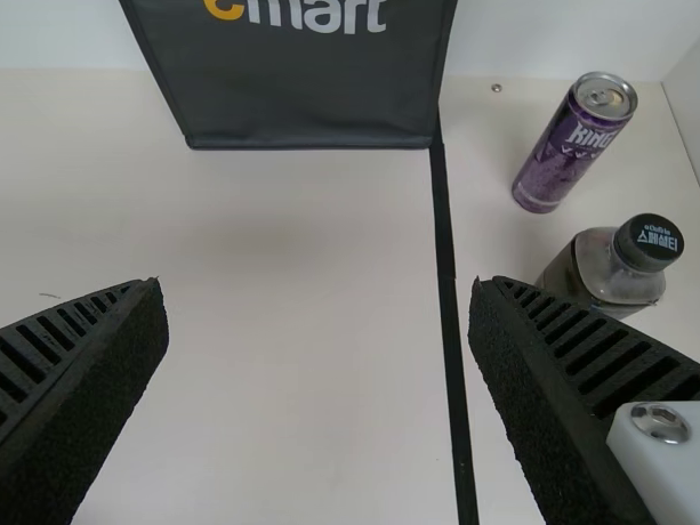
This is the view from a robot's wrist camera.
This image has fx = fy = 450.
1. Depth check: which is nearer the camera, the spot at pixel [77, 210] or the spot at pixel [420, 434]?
spot at pixel [420, 434]
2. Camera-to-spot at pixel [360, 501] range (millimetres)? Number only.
383
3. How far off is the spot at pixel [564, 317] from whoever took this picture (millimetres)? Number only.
90
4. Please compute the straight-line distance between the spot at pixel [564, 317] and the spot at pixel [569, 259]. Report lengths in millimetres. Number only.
308
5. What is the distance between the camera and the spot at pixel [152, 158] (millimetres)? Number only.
528
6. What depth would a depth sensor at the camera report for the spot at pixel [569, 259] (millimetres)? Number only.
365
